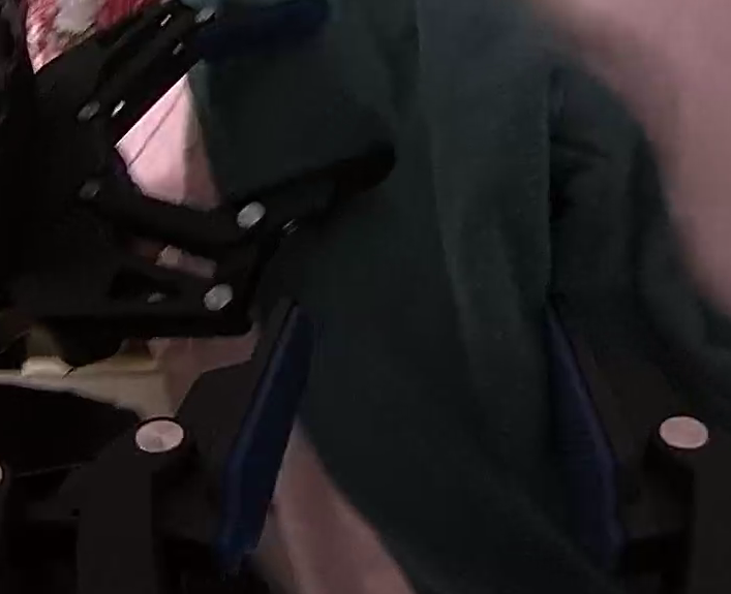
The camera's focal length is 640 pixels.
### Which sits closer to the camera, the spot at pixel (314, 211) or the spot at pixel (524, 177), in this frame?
The spot at pixel (524, 177) is the nearer one.

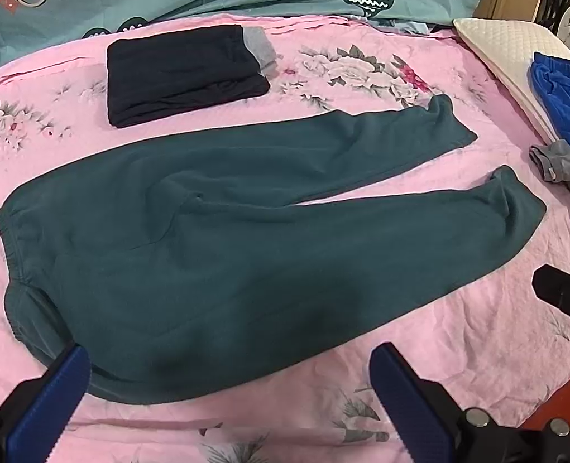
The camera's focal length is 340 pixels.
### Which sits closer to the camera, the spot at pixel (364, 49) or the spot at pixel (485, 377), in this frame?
The spot at pixel (485, 377) is the nearer one.

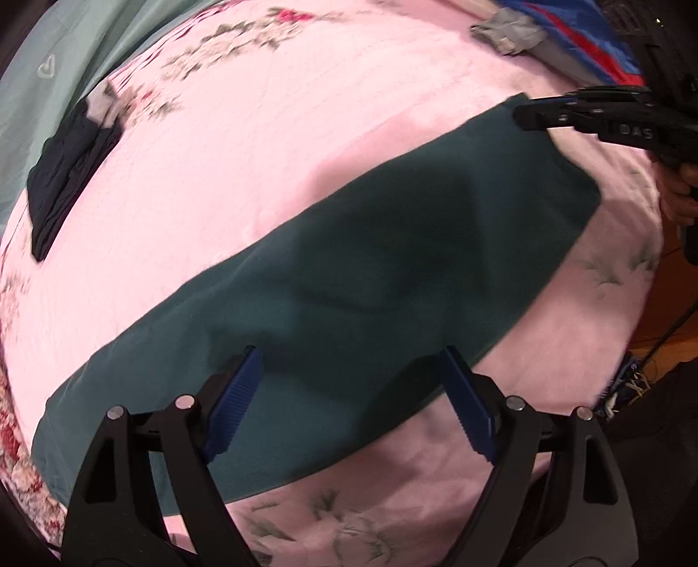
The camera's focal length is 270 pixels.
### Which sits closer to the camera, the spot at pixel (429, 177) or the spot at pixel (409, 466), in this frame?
The spot at pixel (409, 466) is the nearer one.

